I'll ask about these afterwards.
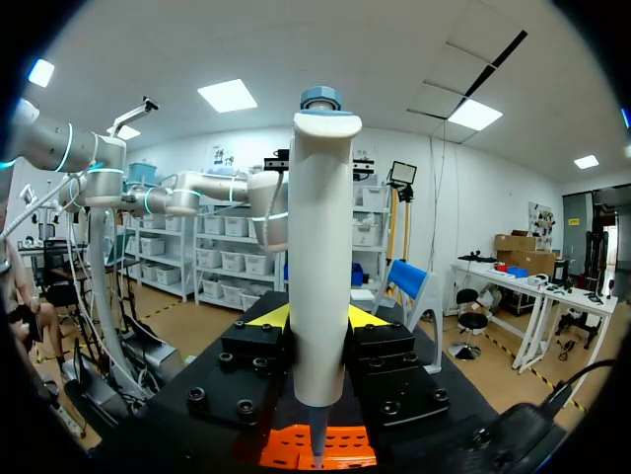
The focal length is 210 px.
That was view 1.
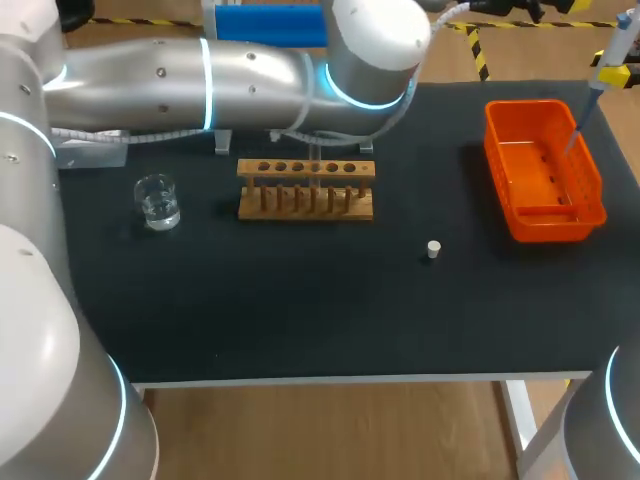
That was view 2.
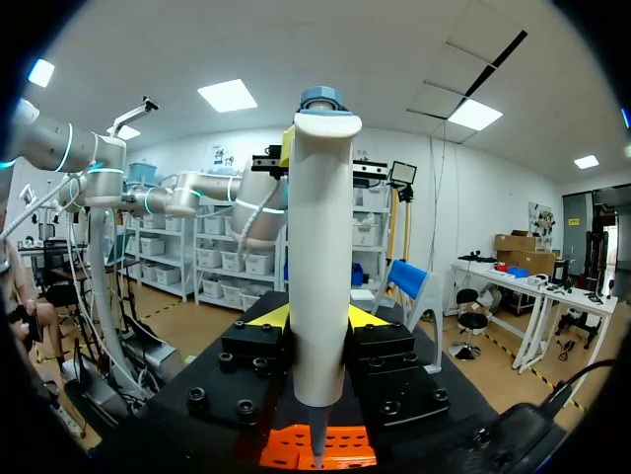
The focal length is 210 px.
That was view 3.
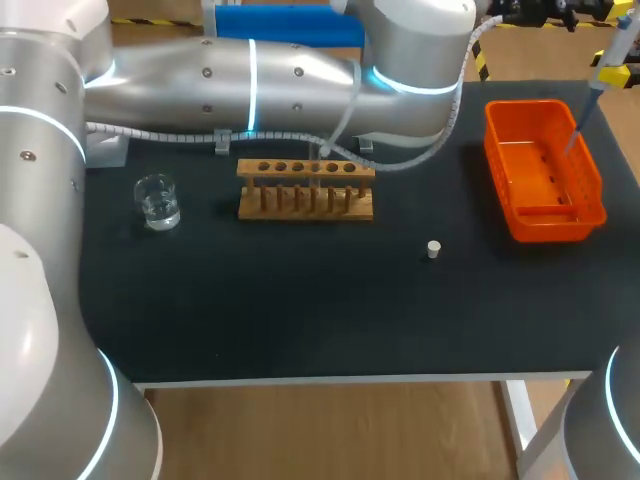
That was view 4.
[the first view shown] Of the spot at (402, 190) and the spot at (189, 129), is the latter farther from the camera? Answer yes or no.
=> yes
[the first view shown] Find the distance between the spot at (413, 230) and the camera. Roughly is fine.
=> 9 ft
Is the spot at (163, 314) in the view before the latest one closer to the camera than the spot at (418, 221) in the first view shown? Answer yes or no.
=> yes
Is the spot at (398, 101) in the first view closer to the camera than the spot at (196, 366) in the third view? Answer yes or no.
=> no
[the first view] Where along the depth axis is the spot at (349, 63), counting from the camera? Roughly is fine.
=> 5 ft
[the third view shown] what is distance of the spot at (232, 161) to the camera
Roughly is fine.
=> 9 ft
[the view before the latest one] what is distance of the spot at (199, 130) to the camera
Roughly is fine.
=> 9 ft
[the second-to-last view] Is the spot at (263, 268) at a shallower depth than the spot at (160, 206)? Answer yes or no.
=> no
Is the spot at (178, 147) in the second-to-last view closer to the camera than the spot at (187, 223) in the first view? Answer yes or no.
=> no
